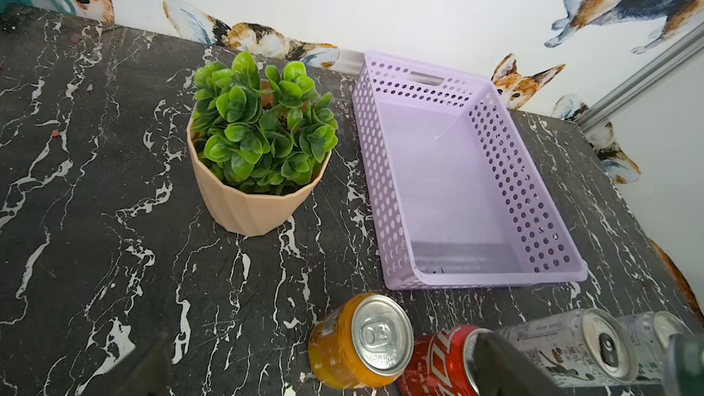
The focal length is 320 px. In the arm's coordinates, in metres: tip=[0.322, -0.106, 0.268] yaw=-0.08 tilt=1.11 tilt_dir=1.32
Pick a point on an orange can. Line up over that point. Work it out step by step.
Orange can: pixel (362, 339)
Going straight down, the gripper lands at: (239, 390)
Error right in the picture ~ 0.079 m
Error up in the picture ~ 0.027 m
Picture right, in the arm's axes = (cos(yaw), sin(yaw)) = (cos(-0.08), sin(-0.08)) = (0.997, -0.080)
Picture up, in the arm's axes = (-sin(yaw), cos(yaw)) = (0.080, 0.997)
Move = error right * picture right + error up * picture up = 0.079 * (0.997, -0.080) + 0.027 * (0.080, 0.997) = (0.081, 0.021) m
Target = tip + move = (0.322, -0.106) + (0.081, 0.021) = (0.403, -0.085) m
Length of the move = sqrt(0.081**2 + 0.021**2) = 0.084 m
Lined up before the move (within 0.02 m)? 0.084 >= 0.02, so no
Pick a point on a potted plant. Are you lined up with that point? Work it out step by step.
Potted plant: pixel (262, 126)
Going straight down, the gripper lands at: (239, 390)
Error right in the picture ~ -0.021 m (measured in the arm's xy plane; from this camera angle, the point appears right of the landing spot)
Error up in the picture ~ 0.173 m
Picture right, in the arm's axes = (cos(yaw), sin(yaw)) = (cos(-0.08), sin(-0.08)) = (0.997, -0.080)
Picture up, in the arm's axes = (-sin(yaw), cos(yaw)) = (0.080, 0.997)
Move = error right * picture right + error up * picture up = -0.021 * (0.997, -0.080) + 0.173 * (0.080, 0.997) = (-0.007, 0.174) m
Target = tip + move = (0.322, -0.106) + (-0.007, 0.174) = (0.315, 0.068) m
Length of the move = sqrt((-0.007)**2 + 0.174**2) = 0.174 m
Lined up (within 0.02 m)? 0.174 >= 0.02, so no
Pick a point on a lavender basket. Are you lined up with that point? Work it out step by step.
Lavender basket: pixel (469, 227)
Going straight down, the gripper lands at: (239, 390)
Error right in the picture ~ 0.315 m
Error up in the picture ~ 0.197 m
Picture right, in the arm's axes = (cos(yaw), sin(yaw)) = (cos(-0.08), sin(-0.08)) = (0.997, -0.080)
Picture up, in the arm's axes = (-sin(yaw), cos(yaw)) = (0.080, 0.997)
Move = error right * picture right + error up * picture up = 0.315 * (0.997, -0.080) + 0.197 * (0.080, 0.997) = (0.330, 0.171) m
Target = tip + move = (0.322, -0.106) + (0.330, 0.171) = (0.652, 0.065) m
Length of the move = sqrt(0.330**2 + 0.171**2) = 0.372 m
Lined up (within 0.02 m)? 0.372 >= 0.02, so no
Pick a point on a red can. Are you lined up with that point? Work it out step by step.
Red can: pixel (435, 382)
Going straight down, the gripper lands at: (239, 390)
Error right in the picture ~ 0.162 m
Error up in the picture ~ 0.003 m
Picture right, in the arm's axes = (cos(yaw), sin(yaw)) = (cos(-0.08), sin(-0.08)) = (0.997, -0.080)
Picture up, in the arm's axes = (-sin(yaw), cos(yaw)) = (0.080, 0.997)
Move = error right * picture right + error up * picture up = 0.162 * (0.997, -0.080) + 0.003 * (0.080, 0.997) = (0.162, -0.010) m
Target = tip + move = (0.322, -0.106) + (0.162, -0.010) = (0.484, -0.116) m
Length of the move = sqrt(0.162**2 + (-0.010)**2) = 0.162 m
Lined up (within 0.02 m)? 0.162 >= 0.02, so no
